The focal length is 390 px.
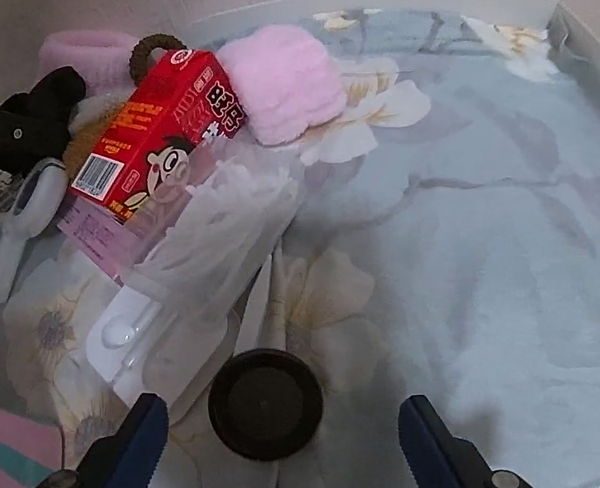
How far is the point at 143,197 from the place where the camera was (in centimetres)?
16.3

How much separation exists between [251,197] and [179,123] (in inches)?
1.83

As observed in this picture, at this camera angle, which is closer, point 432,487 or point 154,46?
point 432,487

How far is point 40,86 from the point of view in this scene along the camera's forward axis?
0.604ft

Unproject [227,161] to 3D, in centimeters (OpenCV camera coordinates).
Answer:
(-3.3, -3.8, 17.5)

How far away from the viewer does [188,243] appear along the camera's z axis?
160 millimetres

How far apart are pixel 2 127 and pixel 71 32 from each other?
0.098 m

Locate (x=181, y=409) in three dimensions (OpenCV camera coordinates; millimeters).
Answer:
(-48, 66, 143)

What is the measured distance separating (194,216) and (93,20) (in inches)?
6.77

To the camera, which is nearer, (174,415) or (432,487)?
(432,487)

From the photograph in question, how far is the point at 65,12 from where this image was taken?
0.636ft

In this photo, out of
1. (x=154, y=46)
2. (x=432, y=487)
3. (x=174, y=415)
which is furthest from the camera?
(x=154, y=46)

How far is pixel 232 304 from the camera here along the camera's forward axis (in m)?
0.155

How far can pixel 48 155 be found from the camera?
0.186 m

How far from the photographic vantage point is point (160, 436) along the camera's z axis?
0.319 ft

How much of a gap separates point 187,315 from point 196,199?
0.164ft

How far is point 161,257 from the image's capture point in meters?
0.159
